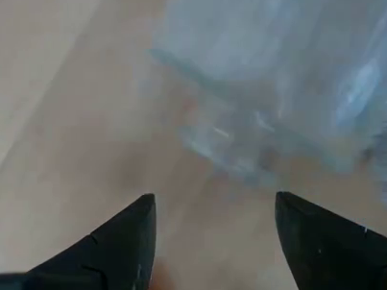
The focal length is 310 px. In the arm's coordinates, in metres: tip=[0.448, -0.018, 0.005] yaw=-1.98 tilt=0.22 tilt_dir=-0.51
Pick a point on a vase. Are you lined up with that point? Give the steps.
Vase: at (288, 68)
Where the gripper would land: (211, 196)
Error right in the image ≈ 0.027 m
Error up in the image ≈ 0.046 m
Image right, in the arm's axes = (cos(yaw), sin(yaw)) = (cos(-1.98), sin(-1.98)) = (-0.398, -0.917)
Image up, in the arm's axes = (-sin(yaw), cos(yaw)) = (0.917, -0.398)
Move = error right × image right + error up × image up = 0.027 × (-0.398, -0.917) + 0.046 × (0.917, -0.398) = (0.031, -0.043) m
Goal = tip + move = (0.448, -0.018) + (0.031, -0.043) = (0.479, -0.061) m
Distance to move = √(0.031² + (-0.043)²) = 0.053 m
Lined up (within 0.02 m)? 0.053 ≥ 0.02, so no
